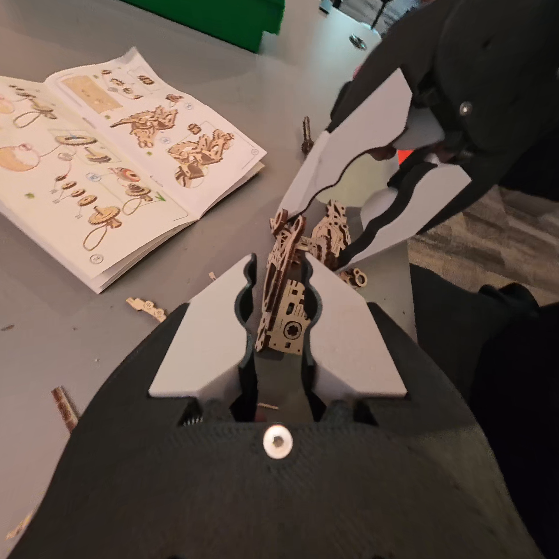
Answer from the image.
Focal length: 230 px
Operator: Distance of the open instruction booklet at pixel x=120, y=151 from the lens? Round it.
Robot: The open instruction booklet at pixel x=120, y=151 sits 19 cm from the camera.
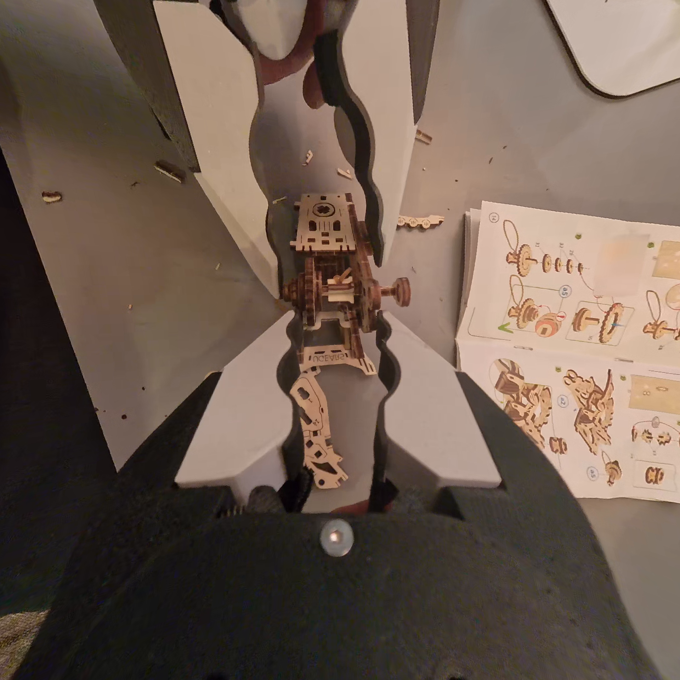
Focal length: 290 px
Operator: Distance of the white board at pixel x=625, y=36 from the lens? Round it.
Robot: The white board at pixel x=625, y=36 sits 21 cm from the camera.
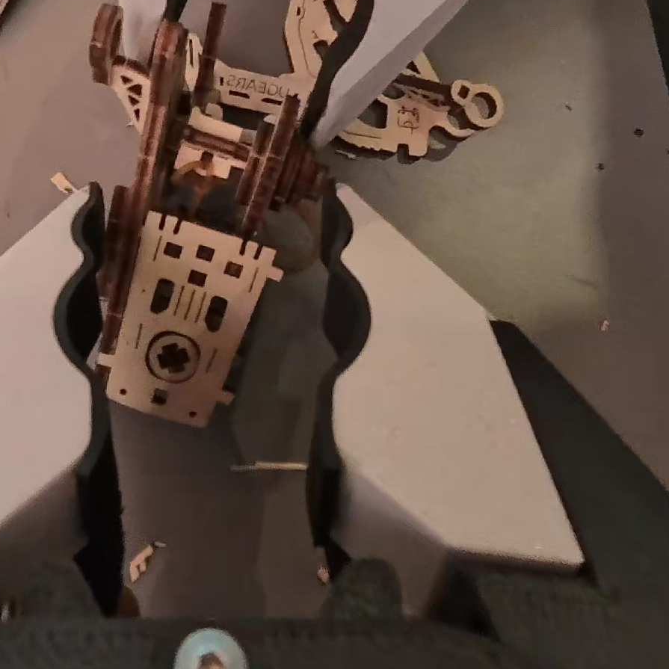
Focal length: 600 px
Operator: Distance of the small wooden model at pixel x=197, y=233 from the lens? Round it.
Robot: The small wooden model at pixel x=197, y=233 sits 13 cm from the camera.
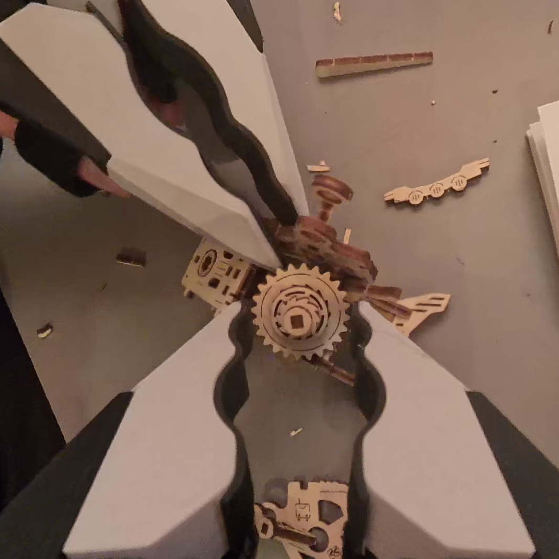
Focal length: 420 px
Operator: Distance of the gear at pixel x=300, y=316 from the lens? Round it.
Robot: The gear at pixel x=300, y=316 sits 14 cm from the camera.
